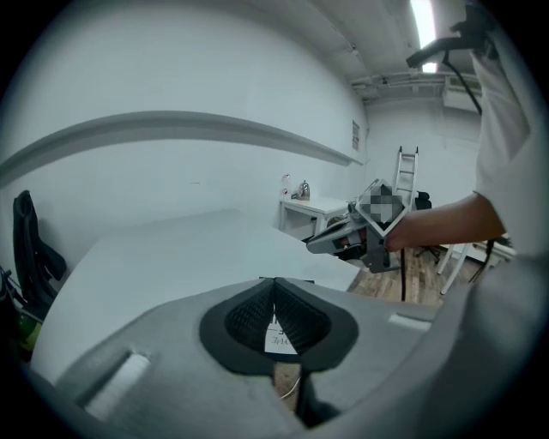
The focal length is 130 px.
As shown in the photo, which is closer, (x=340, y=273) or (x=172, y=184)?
(x=340, y=273)

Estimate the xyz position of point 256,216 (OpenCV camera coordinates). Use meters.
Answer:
(-0.174, -0.014, 1.356)

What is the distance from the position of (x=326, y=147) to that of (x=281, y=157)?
74.0 cm

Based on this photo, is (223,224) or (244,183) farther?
(244,183)

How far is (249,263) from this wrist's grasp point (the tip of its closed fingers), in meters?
0.342

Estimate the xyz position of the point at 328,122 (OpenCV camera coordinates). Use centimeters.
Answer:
(76.8, -132.7, 147.6)

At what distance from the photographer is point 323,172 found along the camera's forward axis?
6.122ft

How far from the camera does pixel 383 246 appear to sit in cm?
17.4

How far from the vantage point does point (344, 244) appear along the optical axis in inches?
8.37

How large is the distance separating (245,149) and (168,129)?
657 millimetres

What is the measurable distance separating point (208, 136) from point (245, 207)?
712 millimetres

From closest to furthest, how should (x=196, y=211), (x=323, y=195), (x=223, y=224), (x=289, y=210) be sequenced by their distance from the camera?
(x=223, y=224) → (x=196, y=211) → (x=289, y=210) → (x=323, y=195)

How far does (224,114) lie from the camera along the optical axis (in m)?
0.764

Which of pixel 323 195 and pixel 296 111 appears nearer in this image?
pixel 296 111

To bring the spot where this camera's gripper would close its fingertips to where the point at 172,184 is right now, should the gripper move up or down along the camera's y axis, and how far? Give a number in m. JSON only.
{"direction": "up", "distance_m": 0.304}

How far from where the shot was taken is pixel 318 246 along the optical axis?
23.7cm

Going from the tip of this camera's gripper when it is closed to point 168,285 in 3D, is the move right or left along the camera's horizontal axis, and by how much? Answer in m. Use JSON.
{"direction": "left", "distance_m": 0.309}

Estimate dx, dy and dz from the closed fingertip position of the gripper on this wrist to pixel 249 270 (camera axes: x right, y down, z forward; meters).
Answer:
(-0.085, 0.114, 0.280)

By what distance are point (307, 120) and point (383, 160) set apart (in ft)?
7.781

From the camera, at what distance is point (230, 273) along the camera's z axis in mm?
372

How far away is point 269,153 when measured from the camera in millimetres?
1242

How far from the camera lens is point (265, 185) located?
132.1 centimetres

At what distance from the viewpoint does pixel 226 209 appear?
110.7 centimetres

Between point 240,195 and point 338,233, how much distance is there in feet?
3.568

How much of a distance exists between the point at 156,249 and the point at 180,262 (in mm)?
188

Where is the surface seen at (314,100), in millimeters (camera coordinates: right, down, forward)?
(501, -1436, 1228)

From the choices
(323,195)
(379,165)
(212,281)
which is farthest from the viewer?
(379,165)
